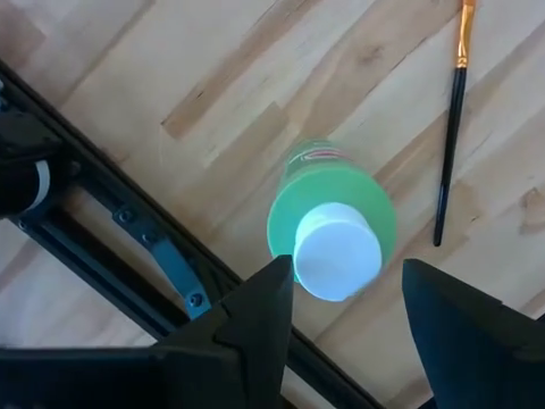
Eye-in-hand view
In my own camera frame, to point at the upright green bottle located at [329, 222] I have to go up.
